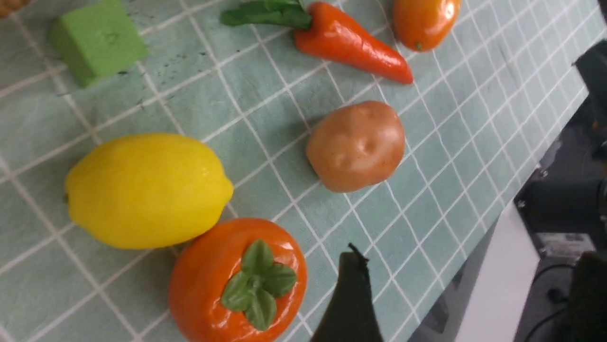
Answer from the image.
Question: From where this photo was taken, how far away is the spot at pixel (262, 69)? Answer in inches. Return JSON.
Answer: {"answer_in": 13.3}

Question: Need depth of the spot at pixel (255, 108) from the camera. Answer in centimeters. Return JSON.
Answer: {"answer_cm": 32.9}

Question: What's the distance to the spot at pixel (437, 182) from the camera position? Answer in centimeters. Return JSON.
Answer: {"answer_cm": 43.9}

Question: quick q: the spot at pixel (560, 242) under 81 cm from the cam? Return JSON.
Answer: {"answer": true}

